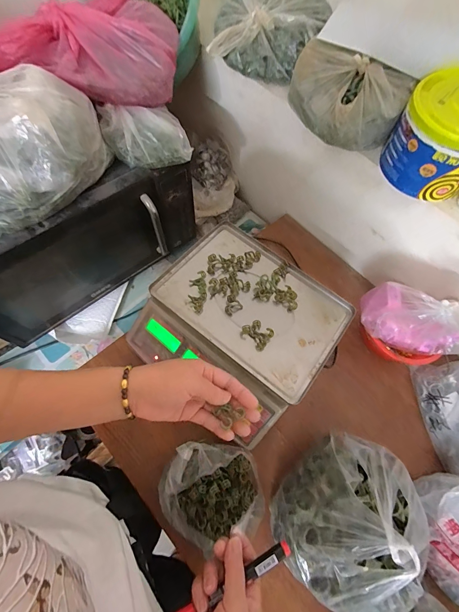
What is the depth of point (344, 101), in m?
0.41
